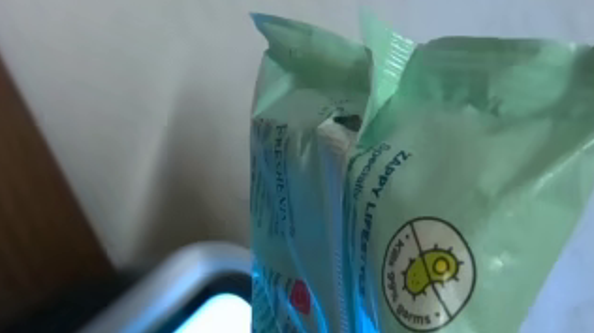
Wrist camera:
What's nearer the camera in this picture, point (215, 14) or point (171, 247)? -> Point (215, 14).
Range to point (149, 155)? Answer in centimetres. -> 22 cm.
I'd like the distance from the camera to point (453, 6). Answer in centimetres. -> 17 cm.
